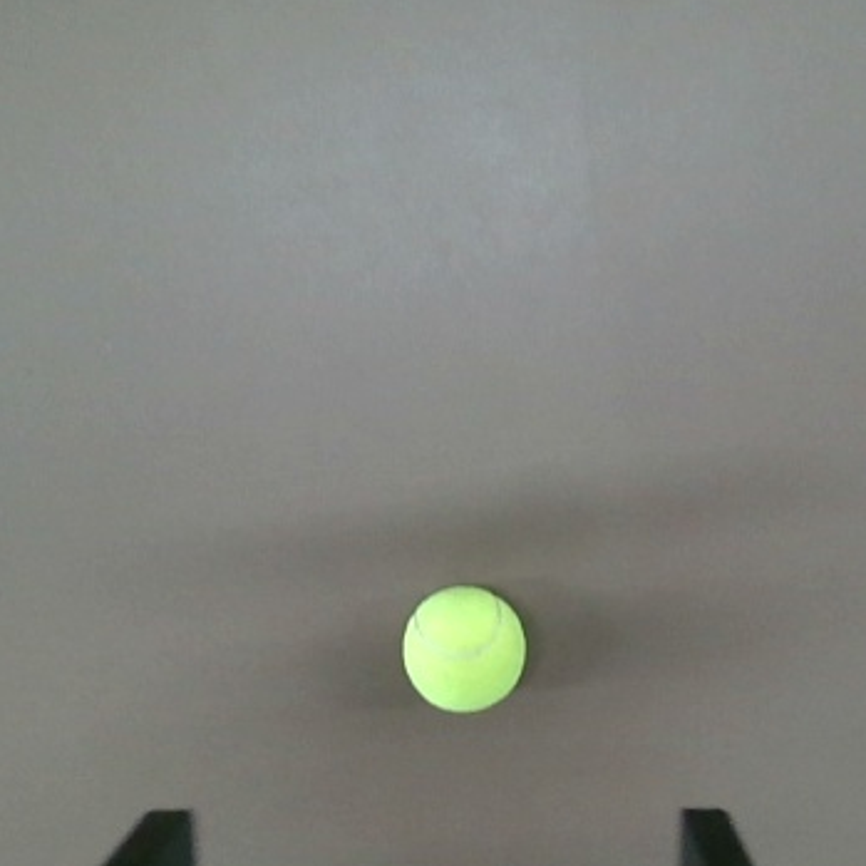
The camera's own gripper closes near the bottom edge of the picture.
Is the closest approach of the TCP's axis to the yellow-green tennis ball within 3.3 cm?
no
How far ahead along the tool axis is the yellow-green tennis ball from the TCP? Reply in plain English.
Approximately 32.4 cm.
